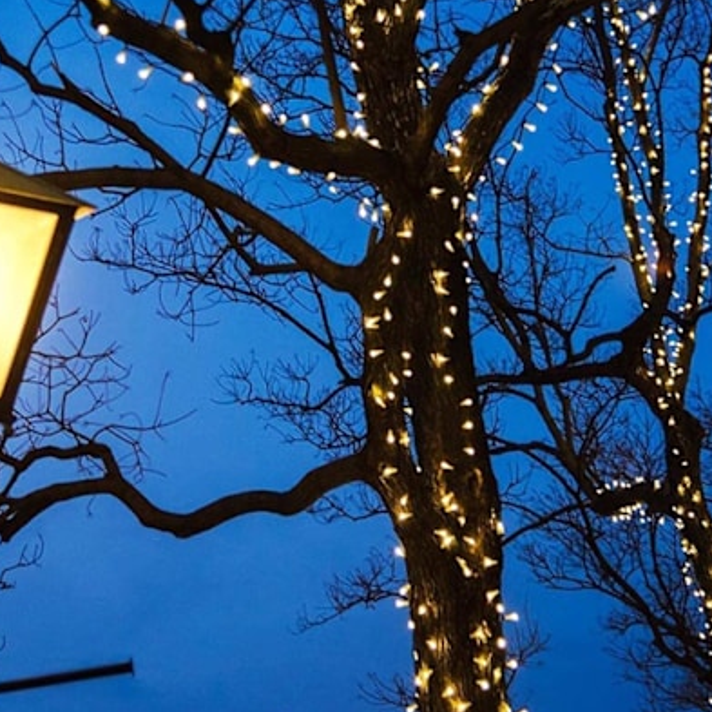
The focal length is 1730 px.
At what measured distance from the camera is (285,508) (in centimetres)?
594

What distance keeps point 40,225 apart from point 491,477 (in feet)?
9.54

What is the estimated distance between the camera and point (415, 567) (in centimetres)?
556

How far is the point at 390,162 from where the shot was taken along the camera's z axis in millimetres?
5699

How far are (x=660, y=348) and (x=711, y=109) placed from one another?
1.32 m

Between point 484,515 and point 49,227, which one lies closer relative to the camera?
point 49,227

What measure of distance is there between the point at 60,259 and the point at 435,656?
272 centimetres

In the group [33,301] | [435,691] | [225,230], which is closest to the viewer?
[33,301]

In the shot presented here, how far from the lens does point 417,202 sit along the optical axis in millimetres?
5761

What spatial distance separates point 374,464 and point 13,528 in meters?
1.33

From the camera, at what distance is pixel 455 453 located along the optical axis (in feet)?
18.5

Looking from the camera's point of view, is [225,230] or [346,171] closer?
[346,171]

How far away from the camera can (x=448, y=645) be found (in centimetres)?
546

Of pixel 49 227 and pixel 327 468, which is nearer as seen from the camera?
pixel 49 227

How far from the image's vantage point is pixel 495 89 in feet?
19.7

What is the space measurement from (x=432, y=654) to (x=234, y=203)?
5.65 ft

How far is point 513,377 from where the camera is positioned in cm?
607

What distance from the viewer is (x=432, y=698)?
546 cm

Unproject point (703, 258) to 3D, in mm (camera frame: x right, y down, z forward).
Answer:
(1878, -529, 9356)

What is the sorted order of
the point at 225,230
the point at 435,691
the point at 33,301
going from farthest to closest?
1. the point at 225,230
2. the point at 435,691
3. the point at 33,301

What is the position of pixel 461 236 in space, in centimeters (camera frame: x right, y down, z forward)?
(36, -41, 585)

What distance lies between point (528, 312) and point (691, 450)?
2226 mm

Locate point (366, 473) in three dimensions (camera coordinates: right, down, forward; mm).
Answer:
(36, 391, 5757)
